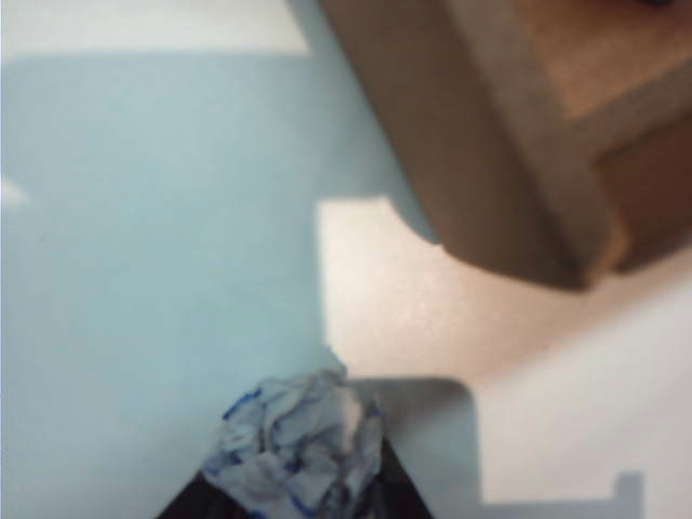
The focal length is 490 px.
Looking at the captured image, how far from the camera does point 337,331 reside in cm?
10.7

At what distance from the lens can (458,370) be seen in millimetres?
109

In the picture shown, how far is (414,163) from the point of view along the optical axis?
89mm

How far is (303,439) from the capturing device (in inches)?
3.34

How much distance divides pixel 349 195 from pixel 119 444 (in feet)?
0.24

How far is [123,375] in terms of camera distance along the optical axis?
10.7 centimetres

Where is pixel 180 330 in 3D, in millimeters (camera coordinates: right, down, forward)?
(-38, 15, 106)

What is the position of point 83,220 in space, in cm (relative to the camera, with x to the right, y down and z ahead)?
(-5.7, -0.9, 10.3)

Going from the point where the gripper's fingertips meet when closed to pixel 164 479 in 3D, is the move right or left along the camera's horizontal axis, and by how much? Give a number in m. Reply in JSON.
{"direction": "left", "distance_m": 0.033}

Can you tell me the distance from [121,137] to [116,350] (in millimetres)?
45

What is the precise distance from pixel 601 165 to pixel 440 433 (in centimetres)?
6.6

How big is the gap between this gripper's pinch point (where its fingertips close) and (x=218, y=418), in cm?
2.5

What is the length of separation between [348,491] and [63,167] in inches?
3.36

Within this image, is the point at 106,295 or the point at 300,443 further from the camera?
the point at 106,295

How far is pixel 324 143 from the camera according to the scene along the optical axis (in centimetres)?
10.3

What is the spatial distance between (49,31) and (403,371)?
0.10 metres

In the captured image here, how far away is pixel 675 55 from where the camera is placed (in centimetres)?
10.2

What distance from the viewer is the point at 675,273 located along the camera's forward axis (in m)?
0.11

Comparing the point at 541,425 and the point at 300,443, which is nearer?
the point at 300,443

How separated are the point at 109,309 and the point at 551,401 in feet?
0.32

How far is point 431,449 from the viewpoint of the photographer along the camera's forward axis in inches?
4.35

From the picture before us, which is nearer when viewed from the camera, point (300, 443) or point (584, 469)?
point (300, 443)

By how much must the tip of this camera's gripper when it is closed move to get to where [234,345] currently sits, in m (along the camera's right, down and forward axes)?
(-0.017, -0.019, 0.012)

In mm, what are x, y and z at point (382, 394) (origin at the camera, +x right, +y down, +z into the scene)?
(6, 30, 109)
